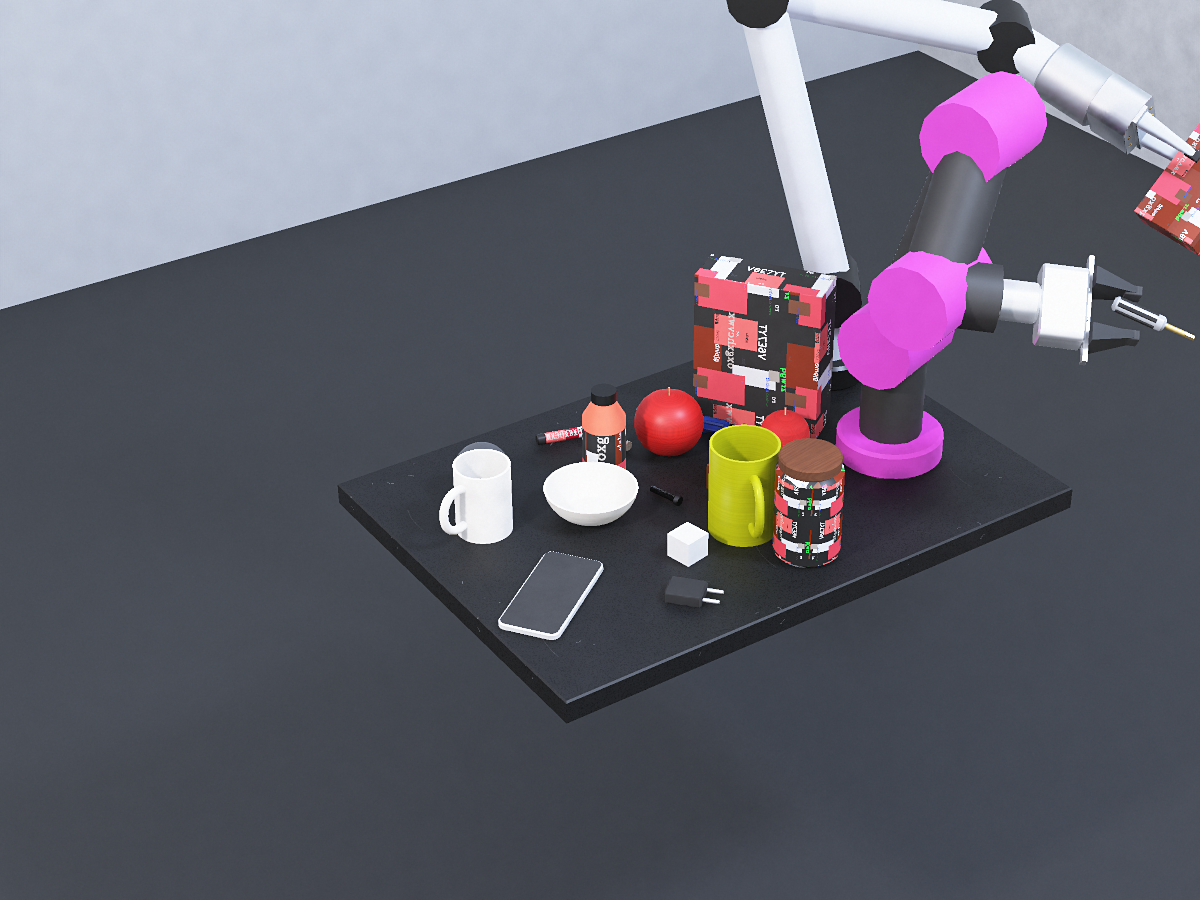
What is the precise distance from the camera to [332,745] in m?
3.330

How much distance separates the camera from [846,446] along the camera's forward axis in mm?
2649

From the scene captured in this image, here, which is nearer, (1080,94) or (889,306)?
(889,306)

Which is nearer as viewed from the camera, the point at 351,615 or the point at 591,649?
the point at 591,649

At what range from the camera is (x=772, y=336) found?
8.733ft

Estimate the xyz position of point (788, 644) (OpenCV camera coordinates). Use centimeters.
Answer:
(29.8, 30.8, 352.7)

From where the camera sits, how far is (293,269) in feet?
15.181

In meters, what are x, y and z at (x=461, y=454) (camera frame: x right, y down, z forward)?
(-0.158, 0.005, 2.536)

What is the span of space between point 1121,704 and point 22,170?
2364 millimetres

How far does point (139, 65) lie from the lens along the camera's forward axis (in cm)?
442.3

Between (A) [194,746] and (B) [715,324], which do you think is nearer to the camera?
(B) [715,324]

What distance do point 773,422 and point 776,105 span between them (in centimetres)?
37.5

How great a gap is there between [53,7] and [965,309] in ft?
8.152

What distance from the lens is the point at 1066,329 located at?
7.753 feet

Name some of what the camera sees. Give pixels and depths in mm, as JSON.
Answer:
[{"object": "block", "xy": [687, 544], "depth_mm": 2477}, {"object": "bowl", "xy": [590, 492], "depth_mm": 2611}]

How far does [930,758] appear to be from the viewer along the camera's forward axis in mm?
3290

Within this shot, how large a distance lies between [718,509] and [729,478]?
49 millimetres

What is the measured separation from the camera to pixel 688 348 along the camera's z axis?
4.330 m
